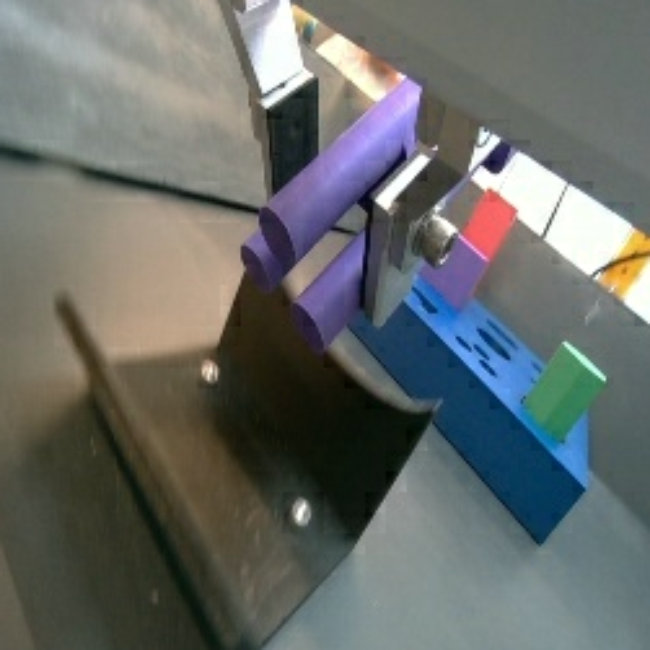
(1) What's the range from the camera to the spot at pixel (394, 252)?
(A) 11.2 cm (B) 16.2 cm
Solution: A
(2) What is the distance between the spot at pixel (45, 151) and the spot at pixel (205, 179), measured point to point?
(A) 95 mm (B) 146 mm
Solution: B
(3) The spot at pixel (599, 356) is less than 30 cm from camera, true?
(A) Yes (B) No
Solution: B
